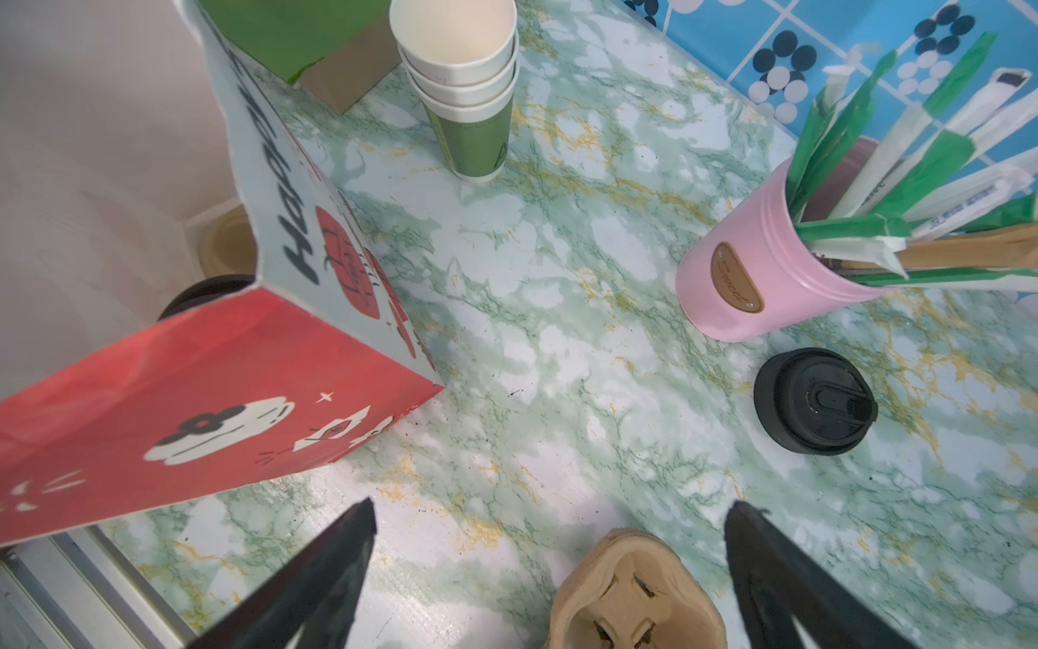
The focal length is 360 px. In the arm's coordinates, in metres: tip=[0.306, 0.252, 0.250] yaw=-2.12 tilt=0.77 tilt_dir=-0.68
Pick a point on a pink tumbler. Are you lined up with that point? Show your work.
Pink tumbler: at (758, 270)
Where the gripper would land if it went straight down: (506, 461)
Offset right in the image: about 0.168 m
Offset up in the image: about 0.128 m
Image right, in the arm's axes = (cos(yaw), sin(yaw)) = (cos(-2.12), sin(-2.12)) = (-0.522, -0.853)
Image up, in the arm's axes = (-sin(yaw), cos(yaw)) = (0.853, -0.522)
Move = offset right * image right + offset up * image up = 0.168 * (-0.522, -0.853) + 0.128 * (0.853, -0.522) = (0.021, -0.210) m
Goal = tip + move = (0.306, 0.252) + (0.021, -0.210) = (0.327, 0.042) m
Distance to move = sqrt(0.021^2 + (-0.210)^2) = 0.211 m
Lined up (within 0.02 m)? 0.211 >= 0.02, so no
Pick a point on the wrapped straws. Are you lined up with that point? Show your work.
Wrapped straws: at (909, 156)
Where the gripper would land if it went straight down: (506, 461)
Offset right in the image: about 0.180 m
Offset up in the image: about 0.142 m
Image right, in the arm's axes = (cos(yaw), sin(yaw)) = (cos(-2.12), sin(-2.12)) = (-0.522, -0.853)
Image up, in the arm's axes = (-sin(yaw), cos(yaw)) = (0.853, -0.522)
Move = offset right * image right + offset up * image up = 0.180 * (-0.522, -0.853) + 0.142 * (0.853, -0.522) = (0.027, -0.228) m
Goal = tip + move = (0.306, 0.252) + (0.027, -0.228) = (0.333, 0.024) m
Distance to move = sqrt(0.027^2 + (-0.228)^2) = 0.230 m
Lined up (within 0.02 m)? 0.230 >= 0.02, so no
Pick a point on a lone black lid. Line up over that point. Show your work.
Lone black lid: at (812, 407)
Where the gripper would land if it went straight down: (506, 461)
Offset right in the image: about 0.270 m
Offset up in the image: about 0.046 m
Image right, in the arm's axes = (cos(yaw), sin(yaw)) = (cos(-2.12), sin(-2.12)) = (-0.522, -0.853)
Image up, in the arm's axes = (-sin(yaw), cos(yaw)) = (0.853, -0.522)
Move = offset right * image right + offset up * image up = 0.270 * (-0.522, -0.853) + 0.046 * (0.853, -0.522) = (-0.102, -0.254) m
Goal = tip + move = (0.306, 0.252) + (-0.102, -0.254) = (0.204, -0.002) m
Distance to move = sqrt((-0.102)^2 + (-0.254)^2) = 0.274 m
Already lined up (within 0.02 m)? 0.274 >= 0.02, so no
